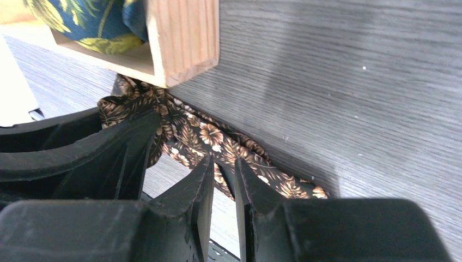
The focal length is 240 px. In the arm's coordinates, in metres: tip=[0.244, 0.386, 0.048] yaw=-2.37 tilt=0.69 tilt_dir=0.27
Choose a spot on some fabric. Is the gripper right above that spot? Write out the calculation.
Fabric: pixel (193, 136)
Spot straight below the gripper: (247, 141)
Gap right in the picture ≈ -0.050 m
Gap up in the picture ≈ -0.013 m (measured parallel to the ground, though from here the point appears above the landing spot)
Picture right, in the arm's axes = (cos(yaw), sin(yaw)) = (cos(-2.37), sin(-2.37)) = (-0.717, -0.697)
Picture up, in the arm's axes = (-sin(yaw), cos(yaw)) = (0.697, -0.717)
Move = gap right * picture right + gap up * picture up = -0.050 * (-0.717, -0.697) + (-0.013) * (0.697, -0.717) = (0.027, 0.044) m
Target = tip + move = (0.244, 0.386) + (0.027, 0.044) = (0.271, 0.430) m
Length of the move = sqrt(0.027^2 + 0.044^2) = 0.052 m
Lined up (within 0.02 m)? 0.052 >= 0.02, so no
